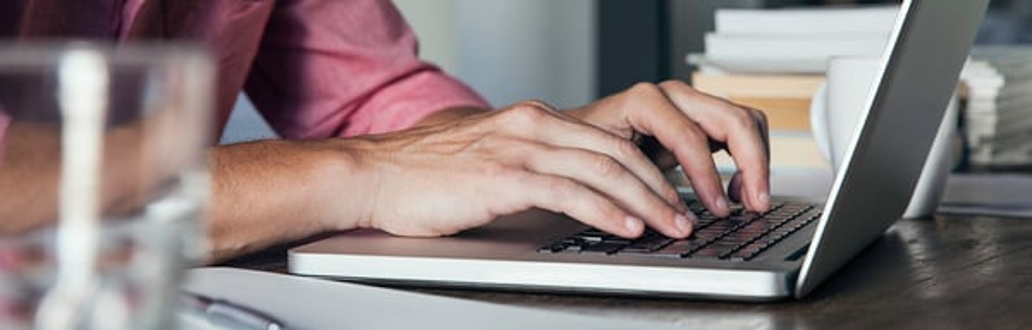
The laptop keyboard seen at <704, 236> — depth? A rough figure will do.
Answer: 160 cm
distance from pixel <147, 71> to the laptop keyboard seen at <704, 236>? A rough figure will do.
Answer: 73 cm
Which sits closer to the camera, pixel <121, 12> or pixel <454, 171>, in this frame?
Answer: pixel <454, 171>
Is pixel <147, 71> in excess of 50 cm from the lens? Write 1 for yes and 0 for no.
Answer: 1
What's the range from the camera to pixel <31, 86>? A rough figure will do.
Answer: 91 cm
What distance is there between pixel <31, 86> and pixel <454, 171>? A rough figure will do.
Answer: 77 cm
